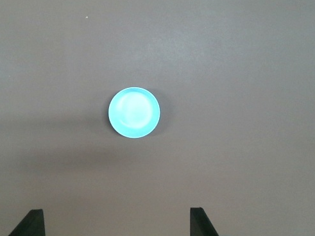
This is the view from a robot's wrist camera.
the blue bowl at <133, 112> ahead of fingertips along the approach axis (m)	0.442
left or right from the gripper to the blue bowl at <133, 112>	right
